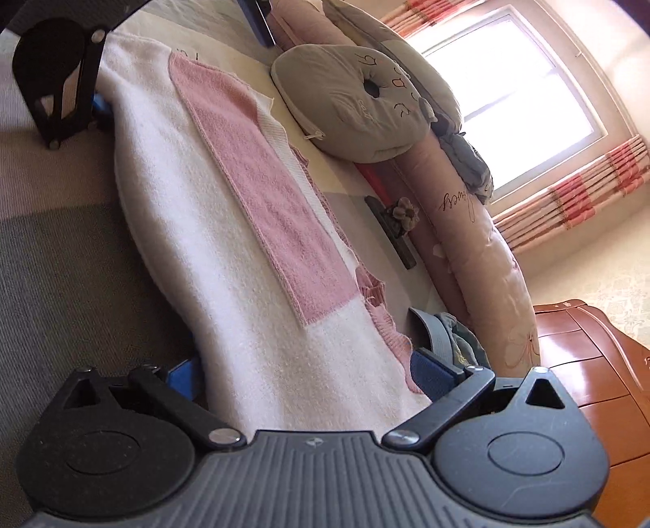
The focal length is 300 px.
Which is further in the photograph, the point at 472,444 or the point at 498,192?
the point at 498,192

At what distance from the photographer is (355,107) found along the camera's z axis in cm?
48.9

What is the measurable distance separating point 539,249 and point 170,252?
2578mm

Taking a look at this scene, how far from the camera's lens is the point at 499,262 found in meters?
0.657

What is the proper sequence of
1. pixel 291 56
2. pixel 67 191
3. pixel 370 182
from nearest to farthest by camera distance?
pixel 67 191, pixel 291 56, pixel 370 182

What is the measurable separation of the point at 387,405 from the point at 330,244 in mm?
160

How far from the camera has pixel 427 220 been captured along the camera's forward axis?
681 millimetres

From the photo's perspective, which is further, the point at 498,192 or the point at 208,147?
the point at 498,192

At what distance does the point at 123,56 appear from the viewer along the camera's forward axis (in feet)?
0.552

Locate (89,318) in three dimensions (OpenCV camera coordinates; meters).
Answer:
(-0.104, 0.018, 0.112)

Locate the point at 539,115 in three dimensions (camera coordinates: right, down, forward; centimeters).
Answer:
(189.5, -137.6, 172.9)

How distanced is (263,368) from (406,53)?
92.4 cm

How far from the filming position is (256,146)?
0.275 meters

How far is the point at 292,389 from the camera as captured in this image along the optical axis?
0.169 meters

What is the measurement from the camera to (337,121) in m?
0.466

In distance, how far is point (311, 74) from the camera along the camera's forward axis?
1.559 ft

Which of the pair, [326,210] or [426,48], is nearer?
[326,210]

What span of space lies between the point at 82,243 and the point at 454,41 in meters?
3.040

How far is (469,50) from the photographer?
72.06 inches

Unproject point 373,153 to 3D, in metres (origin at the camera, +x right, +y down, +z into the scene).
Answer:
(0.112, -0.237, 0.532)

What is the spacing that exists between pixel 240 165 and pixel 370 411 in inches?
8.84

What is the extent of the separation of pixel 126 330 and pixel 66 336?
0.032m

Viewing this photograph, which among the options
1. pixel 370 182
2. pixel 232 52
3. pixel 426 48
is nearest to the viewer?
pixel 232 52
